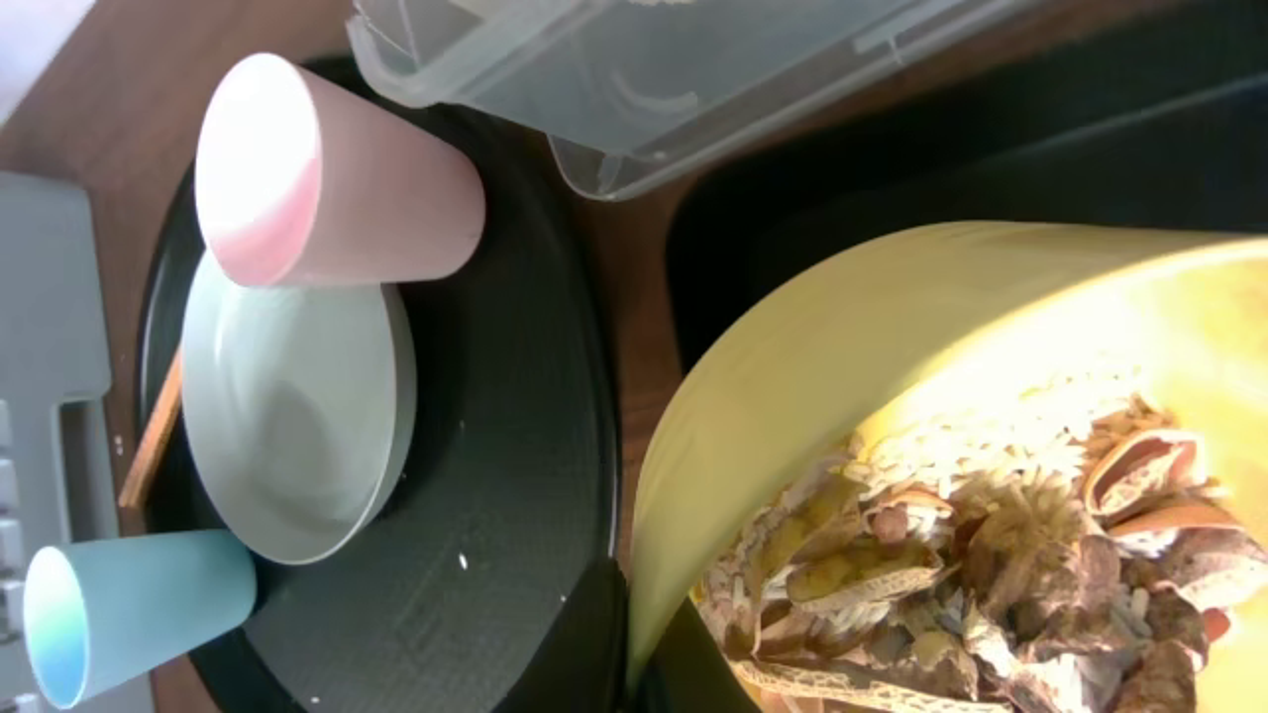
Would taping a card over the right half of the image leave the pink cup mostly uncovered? yes
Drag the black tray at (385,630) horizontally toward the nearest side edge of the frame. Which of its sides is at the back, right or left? right
